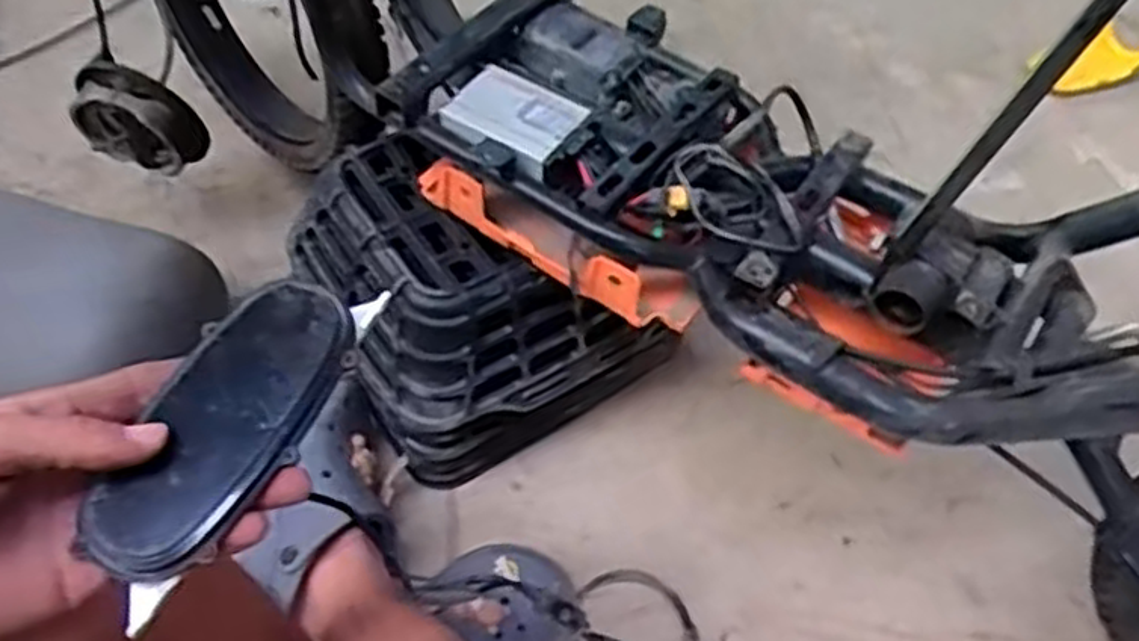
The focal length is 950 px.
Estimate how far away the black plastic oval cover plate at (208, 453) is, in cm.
35.7
